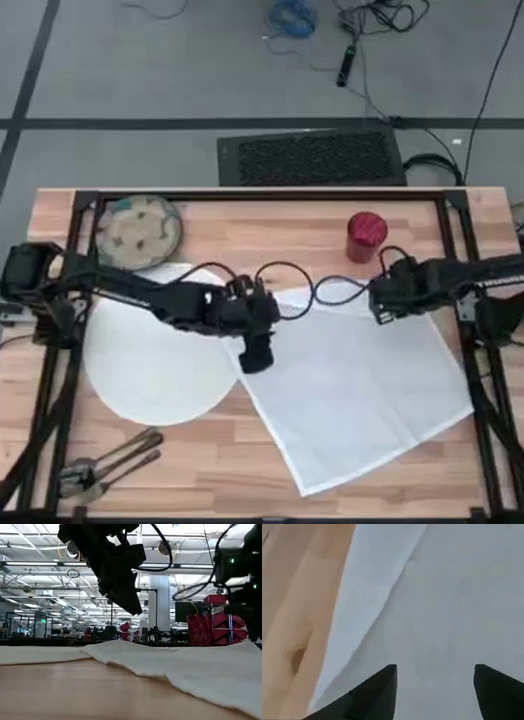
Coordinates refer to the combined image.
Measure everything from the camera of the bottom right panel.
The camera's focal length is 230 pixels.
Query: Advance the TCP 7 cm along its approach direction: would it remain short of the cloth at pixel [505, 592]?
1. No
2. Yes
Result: 2
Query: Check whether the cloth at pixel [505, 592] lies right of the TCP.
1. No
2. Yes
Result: 2
